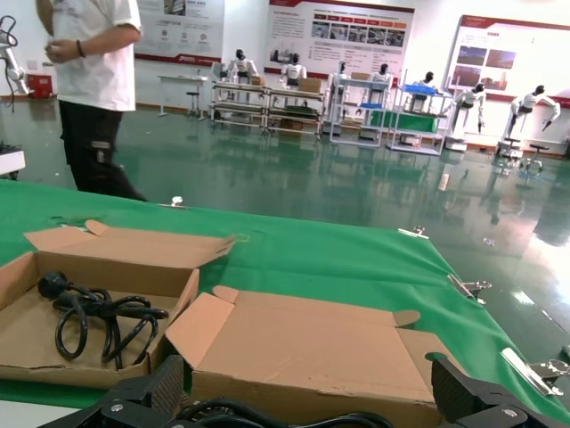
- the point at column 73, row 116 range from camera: 161 cm.
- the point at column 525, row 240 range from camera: 322 cm.
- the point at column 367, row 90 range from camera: 616 cm.
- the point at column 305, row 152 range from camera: 556 cm.
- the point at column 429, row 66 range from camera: 613 cm.
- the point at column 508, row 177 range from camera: 530 cm.
